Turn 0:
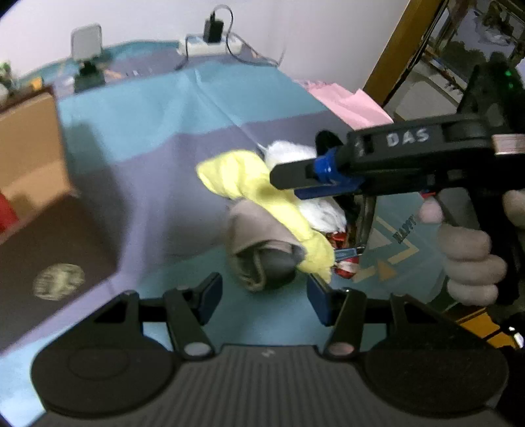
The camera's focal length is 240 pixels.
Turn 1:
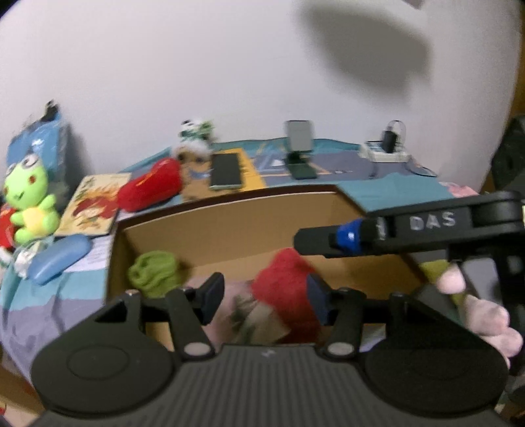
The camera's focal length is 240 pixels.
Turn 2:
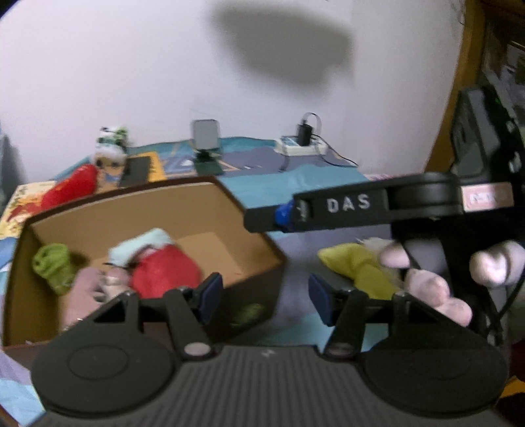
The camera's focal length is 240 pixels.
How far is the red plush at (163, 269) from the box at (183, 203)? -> about 13.5 cm
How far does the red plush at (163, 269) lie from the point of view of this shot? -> about 25.8 cm
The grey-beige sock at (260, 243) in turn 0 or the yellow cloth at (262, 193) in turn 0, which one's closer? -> the grey-beige sock
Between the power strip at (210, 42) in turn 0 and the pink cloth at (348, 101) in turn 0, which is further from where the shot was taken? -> the pink cloth
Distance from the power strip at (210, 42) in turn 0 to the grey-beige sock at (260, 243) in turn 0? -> about 56.6 cm
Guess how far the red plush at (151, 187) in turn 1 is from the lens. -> about 43.9 cm
